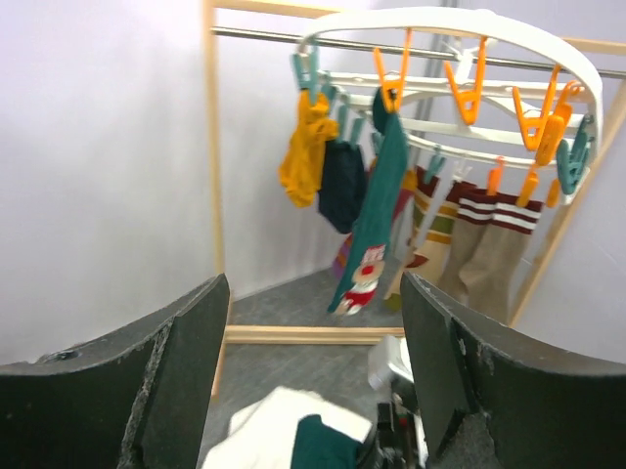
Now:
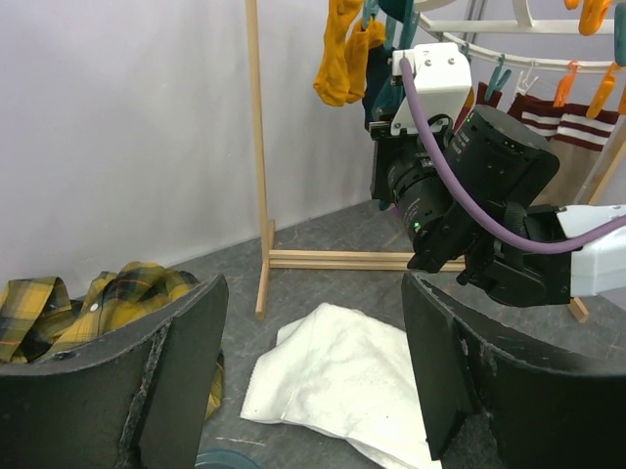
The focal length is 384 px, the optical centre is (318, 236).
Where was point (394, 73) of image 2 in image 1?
moved
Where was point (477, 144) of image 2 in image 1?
moved
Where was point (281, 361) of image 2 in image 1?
[233, 453]
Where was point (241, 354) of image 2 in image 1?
hidden
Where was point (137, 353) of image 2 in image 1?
on the gripper
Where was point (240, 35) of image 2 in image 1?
[203, 120]
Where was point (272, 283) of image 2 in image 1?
[228, 361]
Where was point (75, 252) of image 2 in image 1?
[15, 331]
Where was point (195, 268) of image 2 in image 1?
hidden
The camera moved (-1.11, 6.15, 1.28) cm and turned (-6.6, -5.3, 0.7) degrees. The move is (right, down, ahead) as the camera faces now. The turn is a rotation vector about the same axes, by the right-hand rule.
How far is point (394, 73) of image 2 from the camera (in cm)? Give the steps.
Match in image 1: it moved, so can't triangulate
Estimated depth ≈ 32.1 cm
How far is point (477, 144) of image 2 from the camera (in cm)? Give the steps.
Match in image 1: it moved, so can't triangulate
Estimated depth ≈ 25.4 cm
